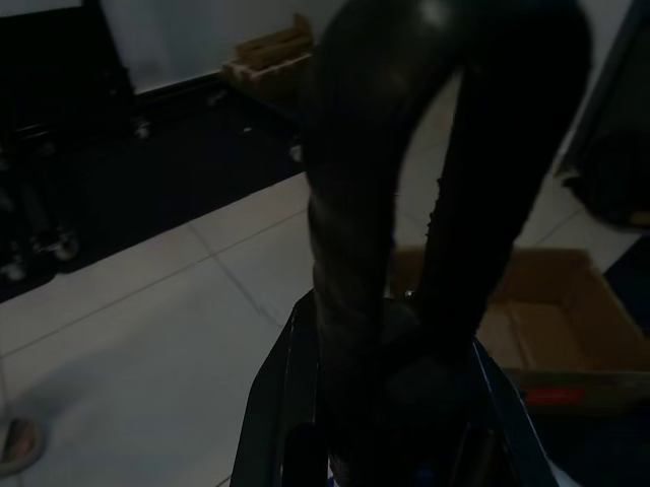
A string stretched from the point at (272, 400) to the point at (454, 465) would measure 3.2 centimetres.
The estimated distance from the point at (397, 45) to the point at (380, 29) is 0.4 centimetres.
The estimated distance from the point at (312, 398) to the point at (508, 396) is 3.4 centimetres.
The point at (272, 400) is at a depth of 6.7 centimetres.
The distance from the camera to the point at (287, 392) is 6.6 centimetres.
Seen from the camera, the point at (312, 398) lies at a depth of 6.5 centimetres.
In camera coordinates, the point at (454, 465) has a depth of 6.7 centimetres.
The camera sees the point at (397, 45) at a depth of 5.8 centimetres.
